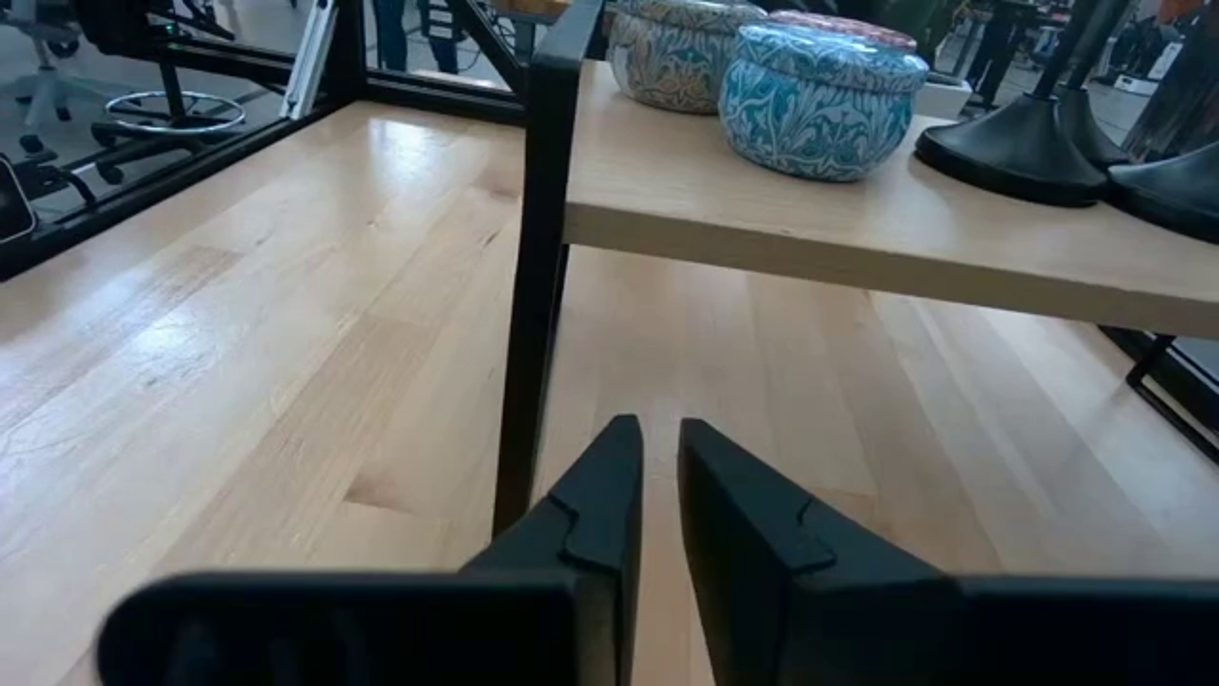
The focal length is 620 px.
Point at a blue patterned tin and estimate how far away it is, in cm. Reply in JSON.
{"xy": [819, 86], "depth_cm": 18.0}
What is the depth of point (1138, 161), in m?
0.25
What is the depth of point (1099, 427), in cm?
36.1
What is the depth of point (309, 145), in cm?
55.2
